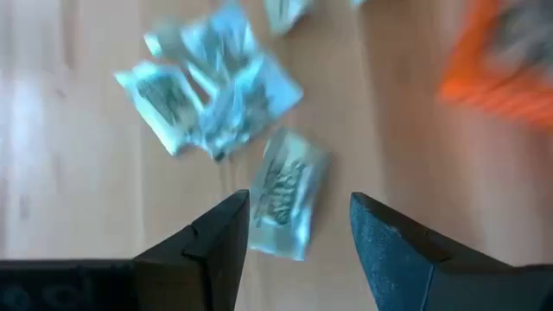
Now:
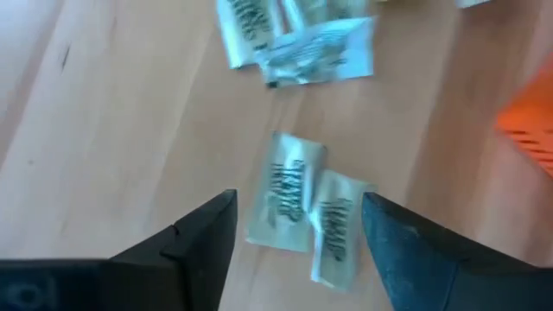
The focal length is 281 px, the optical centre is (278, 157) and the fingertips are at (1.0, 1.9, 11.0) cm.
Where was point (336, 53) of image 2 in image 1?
[260, 96]
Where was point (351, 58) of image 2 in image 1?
[275, 93]
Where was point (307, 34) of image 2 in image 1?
[224, 96]
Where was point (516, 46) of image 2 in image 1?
[425, 16]
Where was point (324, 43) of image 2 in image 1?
[243, 95]
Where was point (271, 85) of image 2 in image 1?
[218, 158]
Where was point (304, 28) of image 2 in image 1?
[220, 91]
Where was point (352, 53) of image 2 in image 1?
[274, 88]
